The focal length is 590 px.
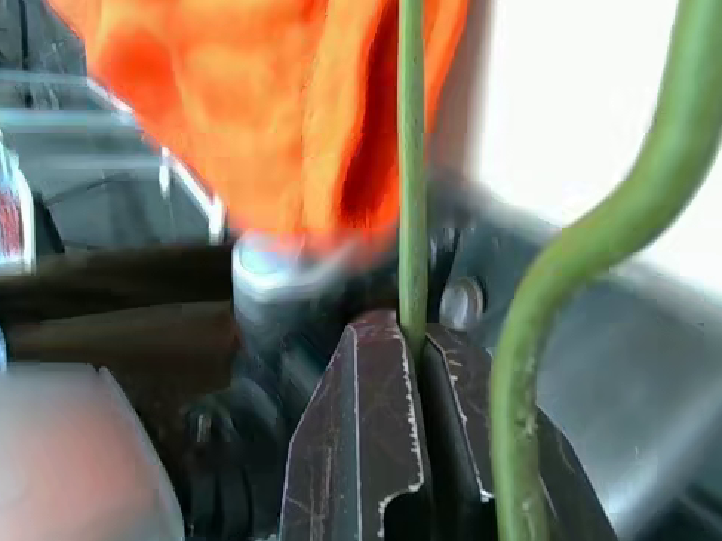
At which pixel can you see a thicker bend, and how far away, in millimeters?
[638, 196], 51 millimeters

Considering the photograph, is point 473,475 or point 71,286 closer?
point 473,475

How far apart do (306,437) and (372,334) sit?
0.02 meters

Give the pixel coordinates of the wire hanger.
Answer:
(412, 137)

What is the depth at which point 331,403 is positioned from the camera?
2.73 inches

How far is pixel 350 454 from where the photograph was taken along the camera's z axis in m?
0.06

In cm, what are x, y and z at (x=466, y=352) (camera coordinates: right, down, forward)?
(1.3, 1.0, 7.4)

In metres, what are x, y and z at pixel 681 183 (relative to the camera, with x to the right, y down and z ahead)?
(0.027, -0.007, 0.049)

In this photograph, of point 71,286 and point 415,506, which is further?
point 71,286

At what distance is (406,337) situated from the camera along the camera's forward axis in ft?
0.27

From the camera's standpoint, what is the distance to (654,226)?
0.05 meters

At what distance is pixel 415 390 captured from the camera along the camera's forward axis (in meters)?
0.07

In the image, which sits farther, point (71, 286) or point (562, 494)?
point (71, 286)

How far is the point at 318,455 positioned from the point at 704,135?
0.158ft

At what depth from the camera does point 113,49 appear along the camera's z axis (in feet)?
0.69

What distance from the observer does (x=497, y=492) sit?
5.5 cm

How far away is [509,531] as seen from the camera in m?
0.05
